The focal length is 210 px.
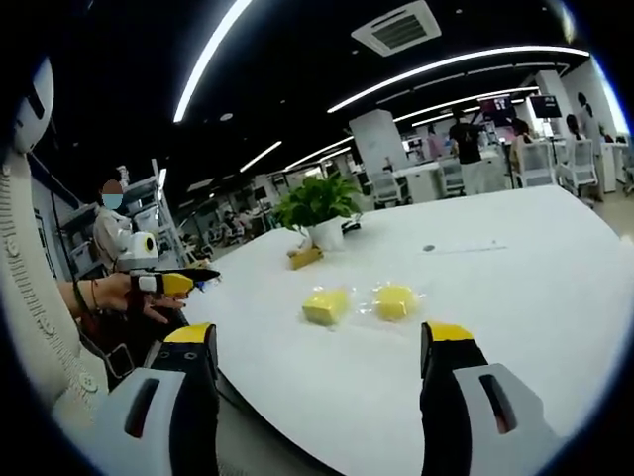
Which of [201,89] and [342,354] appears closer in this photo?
[342,354]

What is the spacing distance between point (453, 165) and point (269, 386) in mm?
3277

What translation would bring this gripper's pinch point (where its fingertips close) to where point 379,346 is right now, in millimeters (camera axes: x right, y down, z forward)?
(98, 144, 193)

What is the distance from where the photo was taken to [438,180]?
9.335 ft

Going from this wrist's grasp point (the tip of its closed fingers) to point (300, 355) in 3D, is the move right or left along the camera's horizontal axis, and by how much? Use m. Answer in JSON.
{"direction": "left", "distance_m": 0.047}

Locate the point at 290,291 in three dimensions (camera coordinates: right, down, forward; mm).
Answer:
(-91, 187, 668)

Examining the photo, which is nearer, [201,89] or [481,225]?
[481,225]

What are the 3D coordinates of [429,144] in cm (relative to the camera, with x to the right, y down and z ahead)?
(266.0, -215.5, 417.1)

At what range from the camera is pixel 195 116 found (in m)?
2.633

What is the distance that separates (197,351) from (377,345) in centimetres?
33.3

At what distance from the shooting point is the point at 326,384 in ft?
0.910

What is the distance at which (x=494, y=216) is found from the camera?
1.852ft

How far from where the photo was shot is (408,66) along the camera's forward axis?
2.678 meters

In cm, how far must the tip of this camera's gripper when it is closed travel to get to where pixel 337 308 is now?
34.0

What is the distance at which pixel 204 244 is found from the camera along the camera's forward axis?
17.252 ft

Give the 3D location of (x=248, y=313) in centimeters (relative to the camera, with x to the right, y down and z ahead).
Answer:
(-22.1, 25.0, 59.8)

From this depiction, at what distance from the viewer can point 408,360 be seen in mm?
265

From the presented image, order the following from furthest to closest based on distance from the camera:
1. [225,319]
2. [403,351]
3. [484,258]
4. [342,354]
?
[225,319] → [484,258] → [342,354] → [403,351]

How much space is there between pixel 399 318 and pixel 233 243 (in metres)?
5.692

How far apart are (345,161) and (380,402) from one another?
5894 millimetres

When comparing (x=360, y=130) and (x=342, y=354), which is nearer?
(x=342, y=354)

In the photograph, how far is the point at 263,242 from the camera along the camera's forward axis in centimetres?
167.3

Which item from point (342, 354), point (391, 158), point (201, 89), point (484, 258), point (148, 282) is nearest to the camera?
point (148, 282)

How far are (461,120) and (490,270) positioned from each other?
2848 millimetres

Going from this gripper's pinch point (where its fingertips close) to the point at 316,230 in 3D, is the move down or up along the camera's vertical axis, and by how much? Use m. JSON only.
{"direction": "up", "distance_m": 0.071}

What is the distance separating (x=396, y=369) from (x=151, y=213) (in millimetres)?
2556

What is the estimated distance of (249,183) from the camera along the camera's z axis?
5626 millimetres
